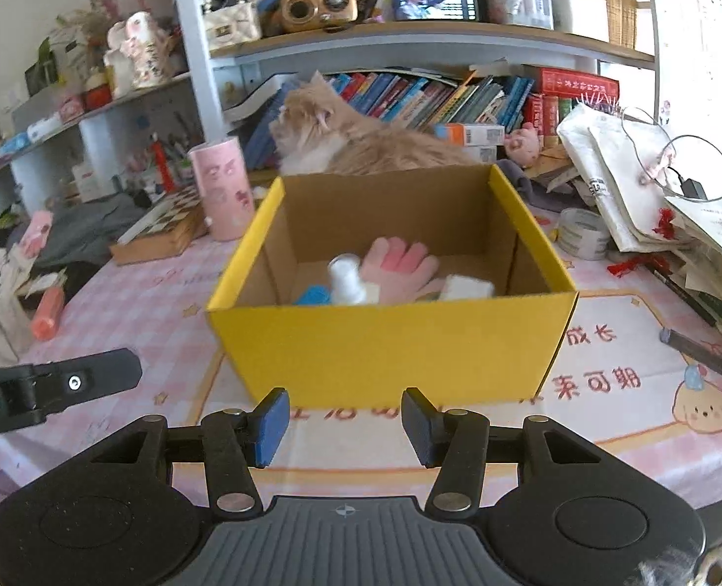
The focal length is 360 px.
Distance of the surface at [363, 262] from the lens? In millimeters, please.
Around 444 mm

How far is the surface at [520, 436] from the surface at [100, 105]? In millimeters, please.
Around 998 mm

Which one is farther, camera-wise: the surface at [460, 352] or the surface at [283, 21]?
The surface at [283, 21]

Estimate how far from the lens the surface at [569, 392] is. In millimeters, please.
Around 273 mm

